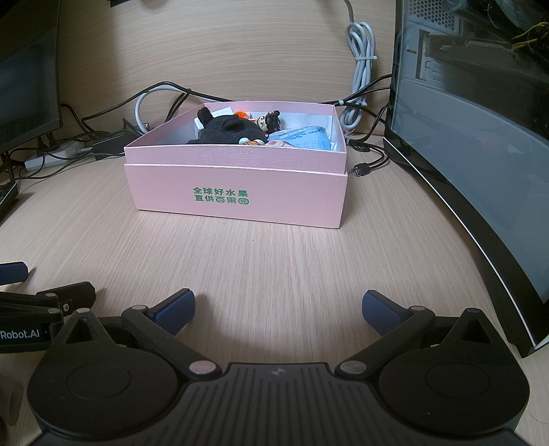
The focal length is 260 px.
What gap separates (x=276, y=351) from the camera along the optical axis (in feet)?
0.423

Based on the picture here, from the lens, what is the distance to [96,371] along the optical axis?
44 mm

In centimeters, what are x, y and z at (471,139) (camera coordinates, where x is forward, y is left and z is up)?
(16.4, -16.8, 8.1)

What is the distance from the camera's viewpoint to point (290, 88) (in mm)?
383

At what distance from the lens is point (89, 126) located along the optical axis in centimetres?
40.1

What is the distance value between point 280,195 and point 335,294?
87mm

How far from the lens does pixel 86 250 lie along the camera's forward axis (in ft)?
0.607

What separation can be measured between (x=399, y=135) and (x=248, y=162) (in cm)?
24.8

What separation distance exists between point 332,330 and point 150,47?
502 millimetres

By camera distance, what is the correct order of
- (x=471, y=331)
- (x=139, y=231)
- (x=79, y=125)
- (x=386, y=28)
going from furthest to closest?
(x=79, y=125), (x=386, y=28), (x=139, y=231), (x=471, y=331)

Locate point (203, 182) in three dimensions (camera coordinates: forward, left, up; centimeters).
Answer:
(20.1, 6.2, 4.1)

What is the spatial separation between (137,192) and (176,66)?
28.9 cm

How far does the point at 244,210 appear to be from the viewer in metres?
0.213

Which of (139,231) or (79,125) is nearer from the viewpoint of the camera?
(139,231)

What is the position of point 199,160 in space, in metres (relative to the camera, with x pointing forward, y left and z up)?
(0.190, 0.063, 0.057)

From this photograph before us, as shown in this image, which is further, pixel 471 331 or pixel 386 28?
pixel 386 28

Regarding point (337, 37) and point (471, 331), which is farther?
point (337, 37)

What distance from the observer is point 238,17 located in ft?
0.997

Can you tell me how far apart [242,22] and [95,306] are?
43.6 centimetres

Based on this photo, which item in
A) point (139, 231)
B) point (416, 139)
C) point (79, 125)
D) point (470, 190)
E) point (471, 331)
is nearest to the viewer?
point (471, 331)

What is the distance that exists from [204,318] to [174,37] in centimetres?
44.7

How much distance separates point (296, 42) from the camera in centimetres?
33.3

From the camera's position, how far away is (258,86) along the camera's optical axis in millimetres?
383
